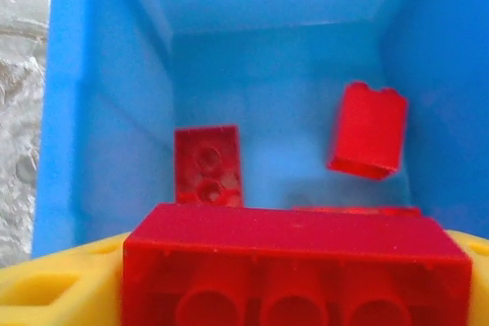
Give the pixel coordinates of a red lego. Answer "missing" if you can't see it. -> (299, 275)
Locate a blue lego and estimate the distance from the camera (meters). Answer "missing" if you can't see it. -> missing
